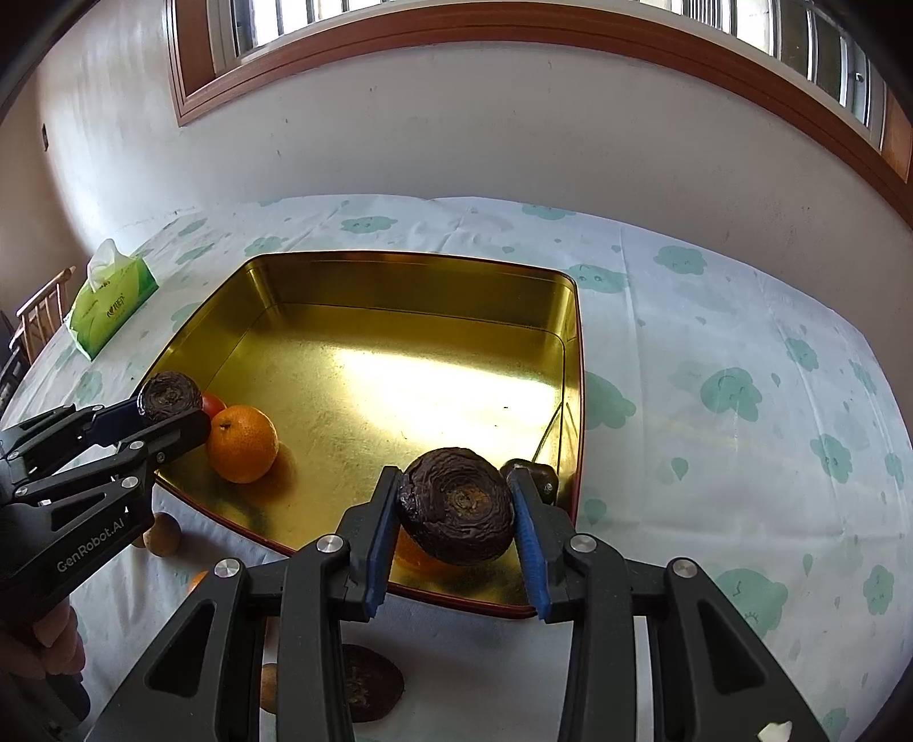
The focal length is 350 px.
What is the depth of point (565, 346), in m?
0.212
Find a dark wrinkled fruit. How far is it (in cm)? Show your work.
Position in the image: (455, 505)
Edges: (399, 517), (510, 496)
Apparent size = √((510 - 399)² + (517 - 496)²) = 113 px
True size ≈ 3.4 cm
Depth = focal length × true size / apparent size = 350 × 3.4 / 113 = 10.5 cm
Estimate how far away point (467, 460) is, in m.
0.107
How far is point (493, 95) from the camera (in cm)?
36.0
